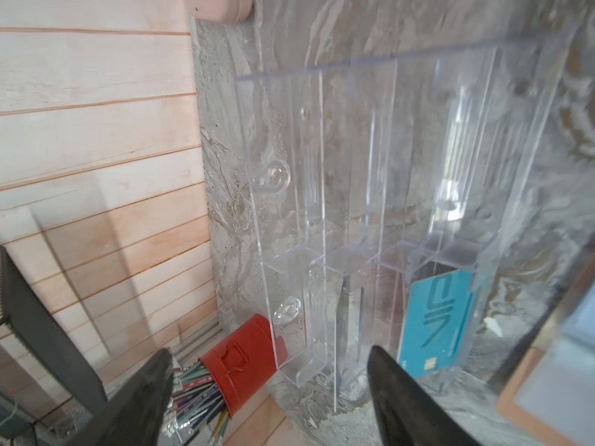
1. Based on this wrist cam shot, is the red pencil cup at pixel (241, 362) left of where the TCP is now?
yep
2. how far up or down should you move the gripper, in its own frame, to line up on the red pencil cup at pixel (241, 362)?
0.264 metres down
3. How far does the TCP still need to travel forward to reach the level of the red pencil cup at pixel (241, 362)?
0.188 metres
